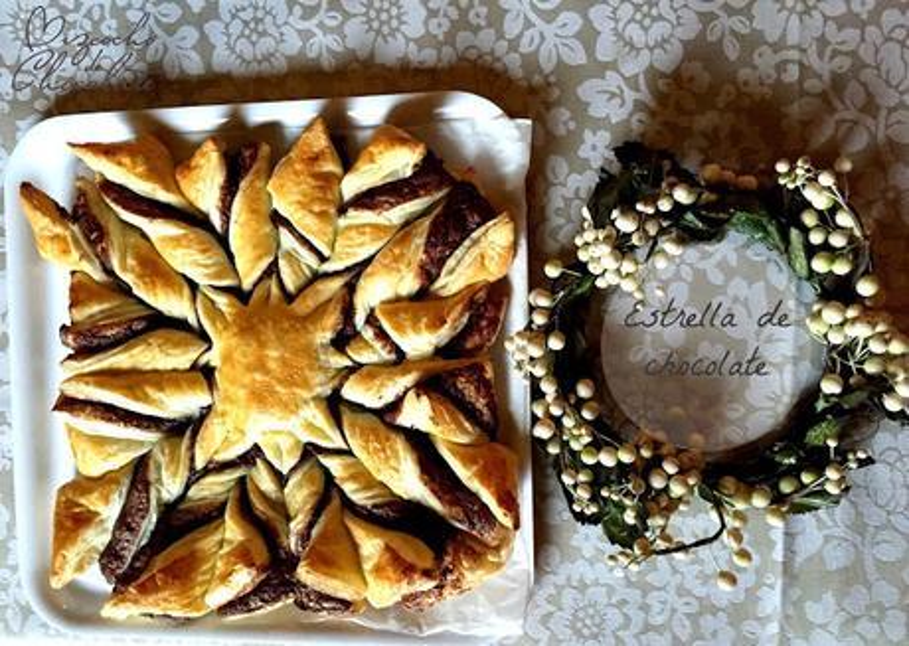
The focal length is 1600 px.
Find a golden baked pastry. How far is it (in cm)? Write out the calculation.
Location: (281, 376)
Endpoints: (210, 139), (348, 613)
Span in pixels = sqrt((348 - 210)^2 + (613 - 139)^2) = 494 px
Physical span ≈ 28.6 cm
Distance from the camera = focal length * physical span / span in pixels = 1600 * 28.6 / 494 = 92.6 cm
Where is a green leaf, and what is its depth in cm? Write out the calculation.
Location: (759, 228)
Endpoints: (734, 214), (785, 243)
Span in pixels = sqrt((785 - 734)^2 + (243 - 214)^2) = 59 px
Physical span ≈ 3.3 cm
Distance from the camera = focal length * physical span / span in pixels = 1600 * 3.3 / 59 = 89.5 cm
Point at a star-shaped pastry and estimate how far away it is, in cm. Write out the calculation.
Location: (271, 368)
Endpoints: (230, 459), (323, 279)
Span in pixels = sqrt((323 - 230)^2 + (459 - 279)^2) = 203 px
Physical span ≈ 11.7 cm
Distance from the camera = focal length * physical span / span in pixels = 1600 * 11.7 / 203 = 92.2 cm
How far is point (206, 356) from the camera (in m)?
0.939
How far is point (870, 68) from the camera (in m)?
0.928
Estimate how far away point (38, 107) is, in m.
1.005
